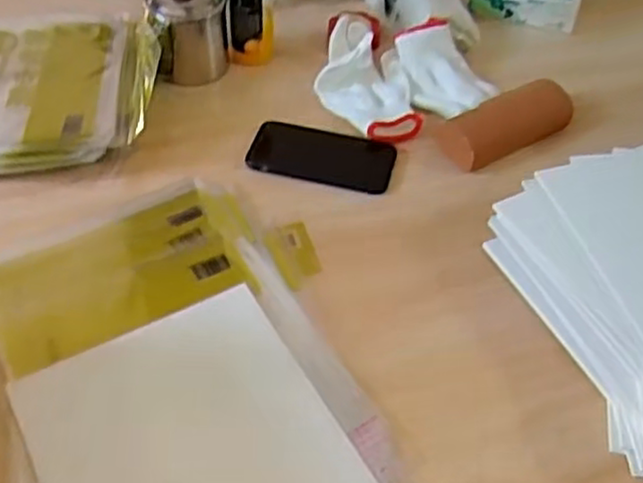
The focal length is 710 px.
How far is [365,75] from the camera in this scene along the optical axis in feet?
2.77

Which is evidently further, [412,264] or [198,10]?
[198,10]

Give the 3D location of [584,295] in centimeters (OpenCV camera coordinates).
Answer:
(21.5, 4.4, 58.5)

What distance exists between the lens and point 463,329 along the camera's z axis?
615 millimetres

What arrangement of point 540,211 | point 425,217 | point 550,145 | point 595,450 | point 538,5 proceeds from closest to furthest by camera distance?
point 595,450
point 540,211
point 425,217
point 550,145
point 538,5

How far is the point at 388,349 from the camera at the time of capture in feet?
1.95

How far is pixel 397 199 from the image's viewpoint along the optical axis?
2.332ft

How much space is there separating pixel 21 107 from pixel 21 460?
0.39 metres

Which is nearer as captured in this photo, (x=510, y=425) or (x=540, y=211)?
(x=510, y=425)

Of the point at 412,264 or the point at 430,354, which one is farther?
the point at 412,264

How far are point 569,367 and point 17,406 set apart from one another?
439mm

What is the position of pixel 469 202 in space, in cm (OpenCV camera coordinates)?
(14.6, -3.9, 70.4)

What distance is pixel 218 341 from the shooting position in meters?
0.57

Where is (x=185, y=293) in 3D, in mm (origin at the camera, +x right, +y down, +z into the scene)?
(-120, 46, 630)

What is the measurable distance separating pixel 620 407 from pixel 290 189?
1.177ft

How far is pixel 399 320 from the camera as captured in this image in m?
0.61

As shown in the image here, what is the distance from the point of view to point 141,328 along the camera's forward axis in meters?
0.58

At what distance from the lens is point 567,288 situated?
59.8 centimetres

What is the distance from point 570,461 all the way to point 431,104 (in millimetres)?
414

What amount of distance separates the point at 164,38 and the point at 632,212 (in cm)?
51.2

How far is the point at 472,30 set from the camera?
860 millimetres

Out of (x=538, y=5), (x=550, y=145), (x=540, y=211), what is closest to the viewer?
(x=540, y=211)

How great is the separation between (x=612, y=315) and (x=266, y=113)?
43.0 centimetres
